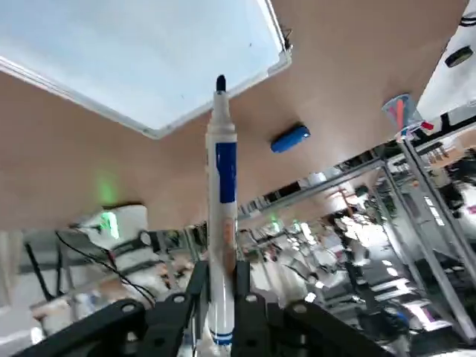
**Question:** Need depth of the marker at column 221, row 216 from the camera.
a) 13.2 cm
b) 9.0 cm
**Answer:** a) 13.2 cm

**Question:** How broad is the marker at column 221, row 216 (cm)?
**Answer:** 1.3 cm

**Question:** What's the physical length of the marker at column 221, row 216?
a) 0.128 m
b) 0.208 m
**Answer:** a) 0.128 m

